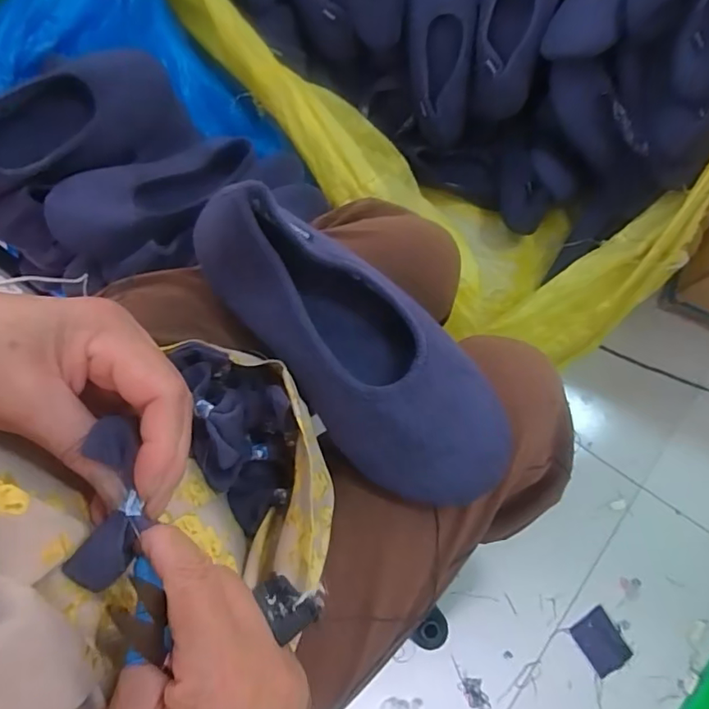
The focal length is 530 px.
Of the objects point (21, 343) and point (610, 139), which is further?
point (610, 139)

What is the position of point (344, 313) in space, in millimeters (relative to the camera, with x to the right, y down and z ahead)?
(-9, -28, 368)

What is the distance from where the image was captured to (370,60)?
82.7cm

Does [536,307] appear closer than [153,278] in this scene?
No

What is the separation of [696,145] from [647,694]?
29.87 inches

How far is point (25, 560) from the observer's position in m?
0.17

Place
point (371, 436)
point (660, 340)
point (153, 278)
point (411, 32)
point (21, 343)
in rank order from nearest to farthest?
point (21, 343)
point (371, 436)
point (153, 278)
point (411, 32)
point (660, 340)

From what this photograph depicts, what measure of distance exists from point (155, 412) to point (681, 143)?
2.630ft

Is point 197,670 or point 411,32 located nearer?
point 197,670

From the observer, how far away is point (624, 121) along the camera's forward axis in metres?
0.88

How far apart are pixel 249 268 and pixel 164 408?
14.6 centimetres

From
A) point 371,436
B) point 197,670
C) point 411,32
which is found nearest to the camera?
point 197,670

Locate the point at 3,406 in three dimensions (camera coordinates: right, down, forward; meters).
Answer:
(-0.141, 0.021, 0.201)

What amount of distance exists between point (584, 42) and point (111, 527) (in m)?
0.86

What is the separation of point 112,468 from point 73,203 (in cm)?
43.3

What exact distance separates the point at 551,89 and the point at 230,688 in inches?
34.70

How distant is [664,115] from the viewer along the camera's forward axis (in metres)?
0.77

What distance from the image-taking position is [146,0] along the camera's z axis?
30.55 inches

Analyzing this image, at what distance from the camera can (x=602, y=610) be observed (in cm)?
79.8

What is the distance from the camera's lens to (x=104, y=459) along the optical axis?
21.7 cm

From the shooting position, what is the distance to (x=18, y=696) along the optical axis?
0.15m

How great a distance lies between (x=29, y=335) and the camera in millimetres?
207

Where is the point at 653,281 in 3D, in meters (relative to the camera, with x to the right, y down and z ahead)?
(0.402, -0.096, 0.762)
